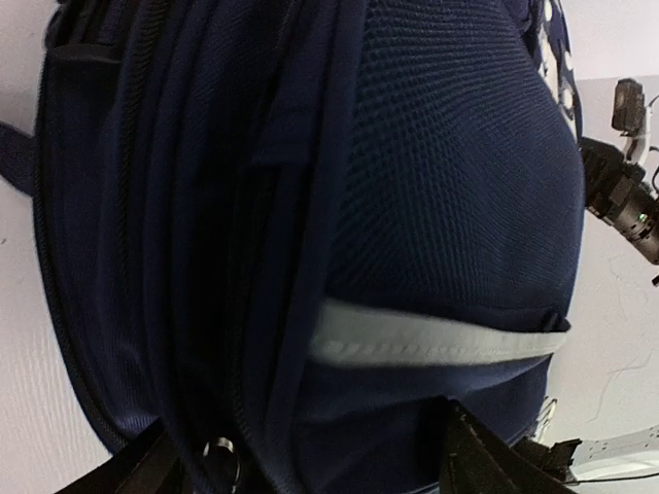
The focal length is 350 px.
Prompt: To get the black strap at (19, 160) farther from the gripper, should someone slide it right or left in the camera image? Return JSON.
Response: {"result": "left"}

Prompt: In an image editor, if I drag the black strap at (19, 160) horizontally until it overlaps the gripper, which direction, right or left, do I drag? Return JSON.
Response: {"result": "right"}

